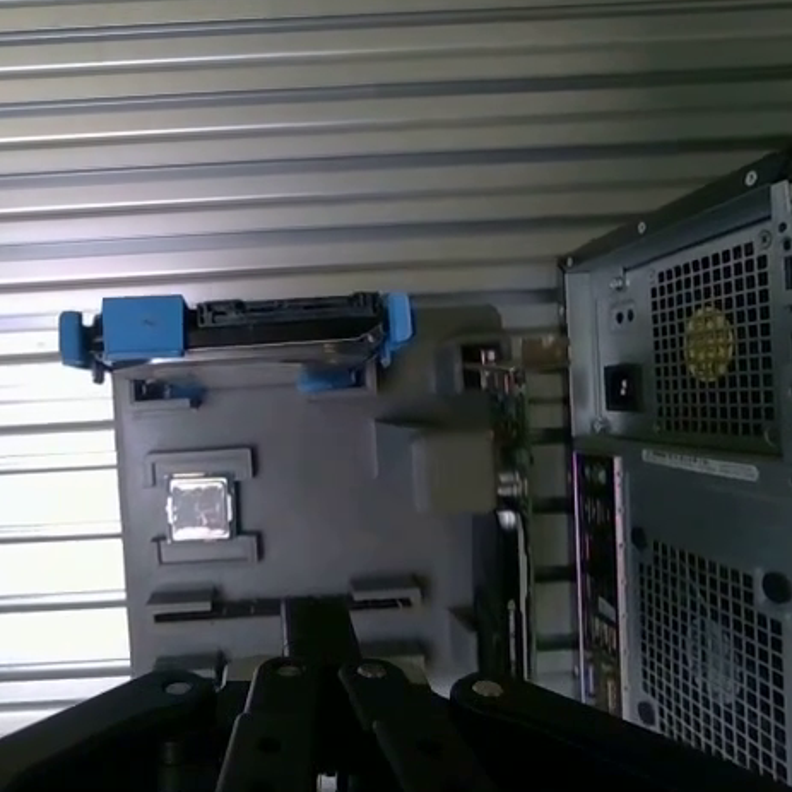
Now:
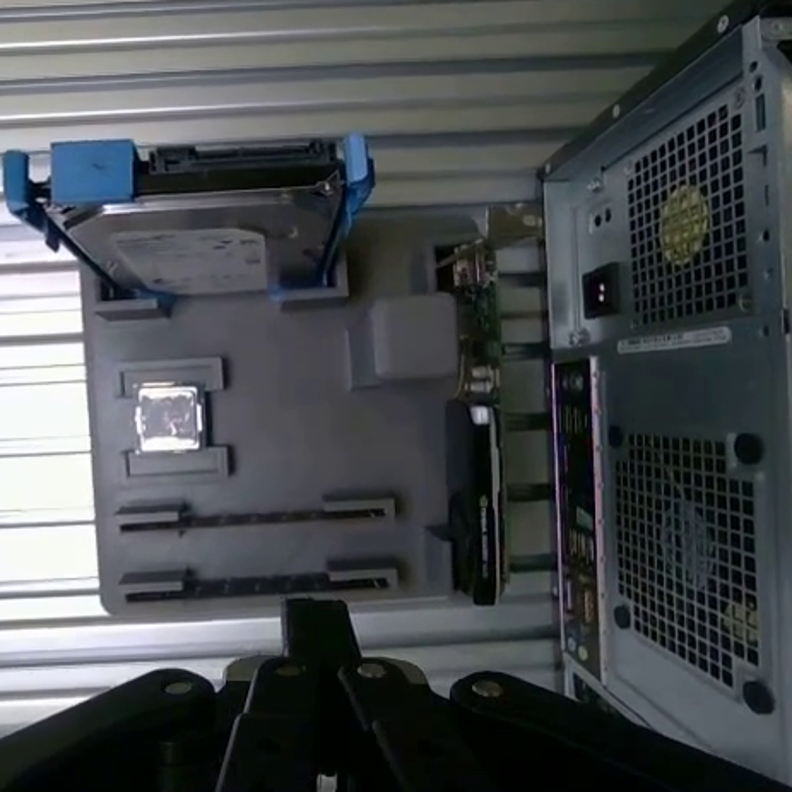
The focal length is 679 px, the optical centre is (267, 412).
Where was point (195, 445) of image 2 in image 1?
[226, 534]
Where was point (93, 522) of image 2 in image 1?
[124, 604]
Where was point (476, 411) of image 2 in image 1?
[504, 515]
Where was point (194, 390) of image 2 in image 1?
[224, 481]
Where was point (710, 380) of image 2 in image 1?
[737, 512]
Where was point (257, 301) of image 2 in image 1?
[286, 394]
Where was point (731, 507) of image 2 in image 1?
[759, 639]
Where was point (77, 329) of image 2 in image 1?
[108, 416]
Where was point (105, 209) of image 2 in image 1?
[155, 360]
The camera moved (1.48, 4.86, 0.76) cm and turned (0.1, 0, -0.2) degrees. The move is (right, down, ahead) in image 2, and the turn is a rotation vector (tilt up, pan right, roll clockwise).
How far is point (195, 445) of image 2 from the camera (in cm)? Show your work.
Same point in image 1: (226, 534)
Lens distortion: small
With the camera's turn undone = (226, 534) rotated by (-0.1, 0, 0.2) degrees = (226, 535)
Shift in y = 535 - 445 = 90 px
Pixels from centre = 535 - 412 = 123 px
Depth = (focal length * move down - pixels from centre * move ahead) / shift = (679 * 4.86 - 123 * 0.76) / 90 = (3299.94 - 93.48) / 90 = 3206.46 / 90 = 35.6 cm
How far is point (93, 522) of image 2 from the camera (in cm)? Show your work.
Same point in image 1: (124, 604)
Lens distortion: small
With the camera's turn undone = (124, 604) rotated by (-0.1, 0, 0.2) degrees = (123, 605)
Shift in y = 605 - 522 = 83 px
Pixels from centre = 605 - 412 = 193 px
Depth = (focal length * move down - pixels from centre * move ahead) / shift = (679 * 4.86 - 193 * 0.76) / 83 = (3299.94 - 146.68) / 83 = 3153.26 / 83 = 38.0 cm
